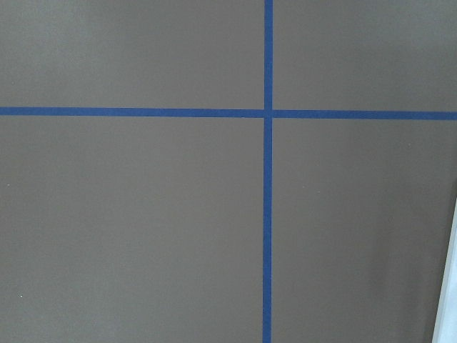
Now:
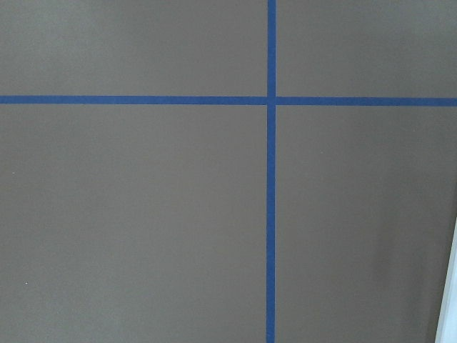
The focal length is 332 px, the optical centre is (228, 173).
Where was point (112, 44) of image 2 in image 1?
[109, 56]
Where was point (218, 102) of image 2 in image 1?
[215, 115]
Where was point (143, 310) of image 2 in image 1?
[140, 323]
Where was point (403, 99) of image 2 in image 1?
[398, 113]
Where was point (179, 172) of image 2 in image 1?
[176, 185]
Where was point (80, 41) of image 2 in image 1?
[76, 53]
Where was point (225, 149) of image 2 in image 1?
[222, 162]
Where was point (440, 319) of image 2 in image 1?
[435, 330]
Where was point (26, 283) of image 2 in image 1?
[21, 296]
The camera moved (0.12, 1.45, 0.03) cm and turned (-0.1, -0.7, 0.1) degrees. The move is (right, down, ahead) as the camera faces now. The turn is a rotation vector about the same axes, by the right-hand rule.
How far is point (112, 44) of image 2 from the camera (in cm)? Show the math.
In image 1: (109, 56)
Lens distortion: small
Corrected for the turn = (109, 56) rotated by (0.1, 0.7, -0.1) degrees = (113, 56)
Shift in y = 56 − 44 = 12 px
Pixels from centre = 56 − 173 = -117 px
Depth = (focal length × move down − pixels from centre × move ahead) ÷ shift = (332 × 1.45 − (-117) × 0.03) ÷ 12 = (481.4 − (-3.51)) ÷ 12 = 484.91 ÷ 12 = 40.4 cm
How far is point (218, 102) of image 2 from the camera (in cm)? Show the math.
In image 1: (215, 115)
Lens distortion: small
Corrected for the turn = (215, 115) rotated by (0.1, 0.7, -0.1) degrees = (219, 114)
Shift in y = 114 − 102 = 12 px
Pixels from centre = 114 − 173 = -59 px
Depth = (focal length × move down − pixels from centre × move ahead) ÷ shift = (332 × 1.45 − (-59) × 0.03) ÷ 12 = (481.4 − (-1.77)) ÷ 12 = 483.17 ÷ 12 = 40.3 cm
